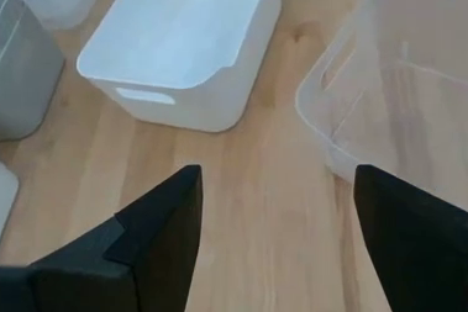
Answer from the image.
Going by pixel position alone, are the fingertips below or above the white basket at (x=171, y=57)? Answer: below
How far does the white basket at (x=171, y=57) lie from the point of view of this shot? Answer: about 17.1 inches
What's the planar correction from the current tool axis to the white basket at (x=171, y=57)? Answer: left 3.5 inches, down 1.2 inches
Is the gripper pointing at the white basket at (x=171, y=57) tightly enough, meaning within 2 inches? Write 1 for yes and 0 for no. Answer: 0
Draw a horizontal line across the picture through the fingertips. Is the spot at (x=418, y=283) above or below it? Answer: below
